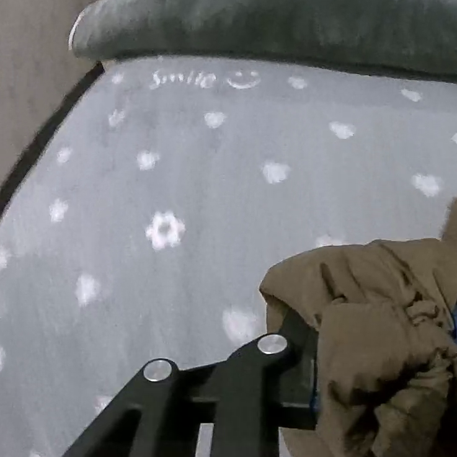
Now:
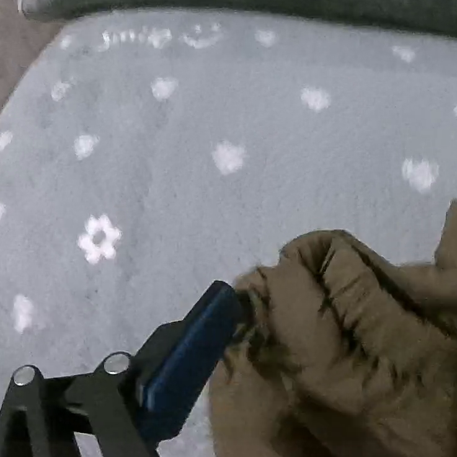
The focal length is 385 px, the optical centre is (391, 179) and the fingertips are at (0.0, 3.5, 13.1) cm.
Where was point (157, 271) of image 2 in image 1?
[217, 255]
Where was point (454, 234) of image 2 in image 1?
[454, 222]
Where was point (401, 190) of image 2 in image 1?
[413, 195]
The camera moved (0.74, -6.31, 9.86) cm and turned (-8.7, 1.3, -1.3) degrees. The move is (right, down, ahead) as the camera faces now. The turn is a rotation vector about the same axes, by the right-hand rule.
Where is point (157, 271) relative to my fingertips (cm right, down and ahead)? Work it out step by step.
Match in image 1: (217, 255)
Lens distortion: too large to triangulate
Depth ≈ 28.4 cm
Right of the camera ≈ -20.4 cm
Down from the camera ≈ 8.1 cm
From the fingertips = (right, down, depth) − fingertips = (-20.4, 8.1, 28.4) − (0.0, 3.5, 13.1) = (-20.4, 4.6, 15.3) cm
If I closed now, would that point be between the fingertips? no
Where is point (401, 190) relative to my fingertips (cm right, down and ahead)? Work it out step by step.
Match in image 1: (413, 195)
Lens distortion: small
With the camera's turn undone = (413, 195) rotated by (8.7, -1.3, 1.3) degrees = (405, 137)
Shift in y = 137 − 190 = -53 px
Pixels from centre = 137 − 179 = -42 px
Depth = (focal length × move down − pixels from centre × move ahead) ÷ shift = (385 × (-6.31) − (-42) × 9.86) ÷ (-53) = (-2429.35 − (-414.12)) ÷ (-53) = -2015.23 ÷ (-53) = 38.0 cm
Right of the camera = (x − centre x) × depth ÷ focal length = (401 − 391) × 38.0 ÷ 385 = 1.0 cm
Down from the camera = (y − centre y) × depth ÷ focal length = (190 − 179) × 38.0 ÷ 385 = 1.1 cm
From the fingertips = (right, down, depth) − fingertips = (1.0, 1.1, 38.0) − (0.0, 3.5, 13.1) = (1.0, -2.4, 24.9) cm
If I closed now, would that point be between the fingertips? no
